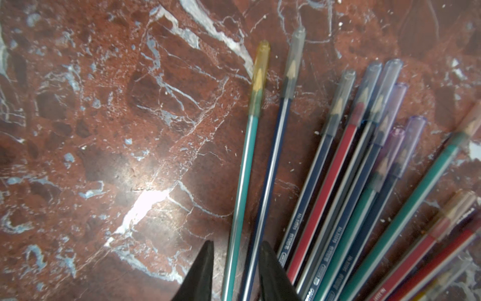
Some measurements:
Distance from the end of the fingers to the green pencil located at (371, 261), please. (in inches)
=> 4.3 inches
Find the offset of the cap located at (294, 55) from the fingertip point, expressed in the gripper frame. (in inches)
=> right: 1.6 inches / up: 3.6 inches / forward: 2.8 inches
Can you tell me the distance from the gripper's fingers to the marble located at (126, 78)? (in inches)
=> 4.7 inches
